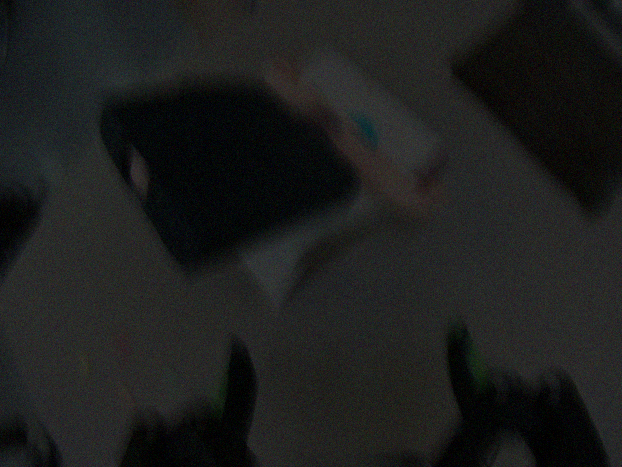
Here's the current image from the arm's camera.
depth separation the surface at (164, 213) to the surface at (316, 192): 1.2 in
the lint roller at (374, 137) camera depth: 7.1 in
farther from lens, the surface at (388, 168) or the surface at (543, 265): The surface at (543, 265)
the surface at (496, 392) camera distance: 3.4 in
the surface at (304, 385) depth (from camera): 9.4 in
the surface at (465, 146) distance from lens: 9.3 in
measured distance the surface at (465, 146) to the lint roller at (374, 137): 3.8 in
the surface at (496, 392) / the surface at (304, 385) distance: 6.7 in
